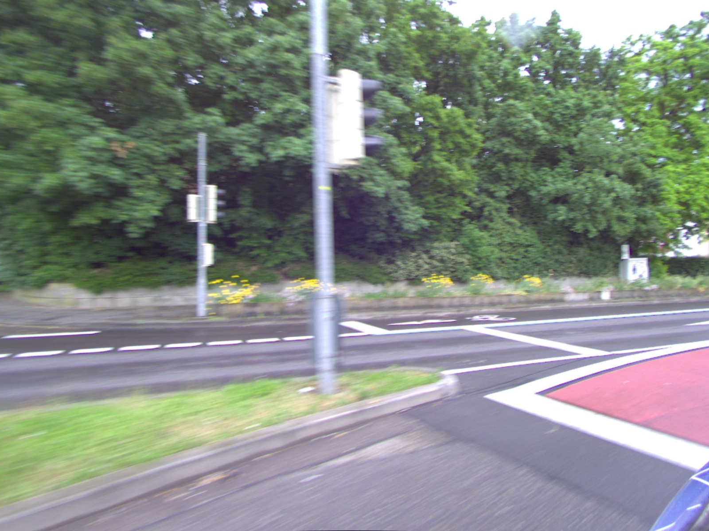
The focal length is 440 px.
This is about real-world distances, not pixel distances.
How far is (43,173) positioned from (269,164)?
5.15 metres

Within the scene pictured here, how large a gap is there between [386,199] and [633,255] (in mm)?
20961

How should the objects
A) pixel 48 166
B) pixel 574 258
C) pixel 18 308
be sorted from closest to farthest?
pixel 48 166 < pixel 18 308 < pixel 574 258

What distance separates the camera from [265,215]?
14.2 meters

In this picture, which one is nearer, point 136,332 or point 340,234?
point 136,332

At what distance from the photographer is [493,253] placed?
1831 centimetres

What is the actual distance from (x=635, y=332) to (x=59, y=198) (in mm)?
12846

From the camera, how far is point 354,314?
11293 millimetres

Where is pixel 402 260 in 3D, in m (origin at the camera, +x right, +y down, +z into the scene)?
(1.90, -0.20, 17.24)

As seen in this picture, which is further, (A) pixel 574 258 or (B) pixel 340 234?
(A) pixel 574 258

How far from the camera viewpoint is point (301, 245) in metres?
15.1

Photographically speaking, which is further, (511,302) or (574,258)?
(574,258)

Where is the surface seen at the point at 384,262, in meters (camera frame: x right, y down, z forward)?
(1.18, -0.11, 17.20)

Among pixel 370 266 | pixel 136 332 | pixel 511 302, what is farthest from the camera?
pixel 370 266

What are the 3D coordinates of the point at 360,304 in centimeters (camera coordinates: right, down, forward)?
(17, 101, 1192)

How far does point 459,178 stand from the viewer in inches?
676

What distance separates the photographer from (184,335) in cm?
858

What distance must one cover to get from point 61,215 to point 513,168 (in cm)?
1653

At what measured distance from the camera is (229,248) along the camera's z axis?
15452 millimetres

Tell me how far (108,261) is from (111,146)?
421cm

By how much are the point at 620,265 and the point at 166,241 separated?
933 inches

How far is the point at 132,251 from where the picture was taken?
45.1 feet

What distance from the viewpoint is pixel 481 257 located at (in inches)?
719
